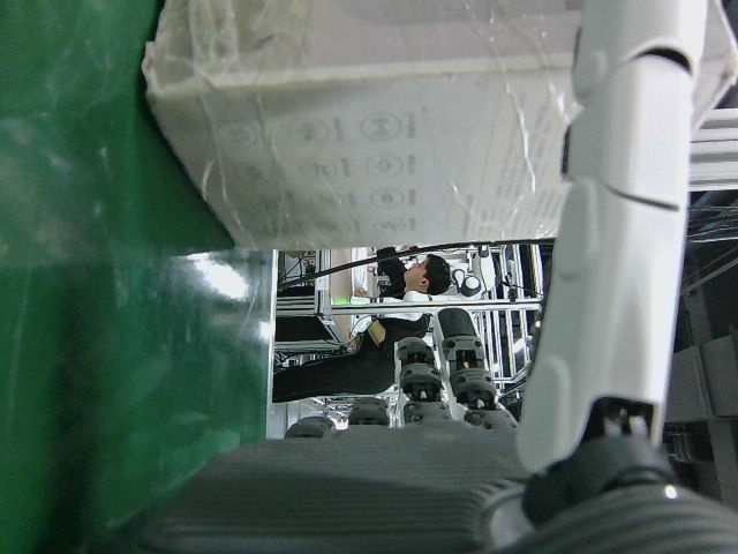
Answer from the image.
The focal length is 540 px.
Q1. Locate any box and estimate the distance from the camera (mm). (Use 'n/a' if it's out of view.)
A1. (369,139), 168 millimetres

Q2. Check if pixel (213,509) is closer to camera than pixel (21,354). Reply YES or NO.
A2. YES.

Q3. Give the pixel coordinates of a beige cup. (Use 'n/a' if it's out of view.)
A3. n/a

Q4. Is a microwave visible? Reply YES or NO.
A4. NO.

